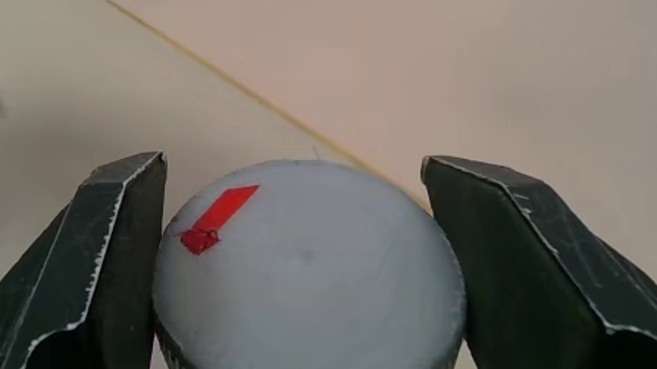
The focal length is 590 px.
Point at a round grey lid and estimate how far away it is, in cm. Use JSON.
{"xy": [309, 287], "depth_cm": 7.9}
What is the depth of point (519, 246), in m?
0.070
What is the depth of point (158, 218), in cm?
9.0
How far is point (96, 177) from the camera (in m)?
0.081
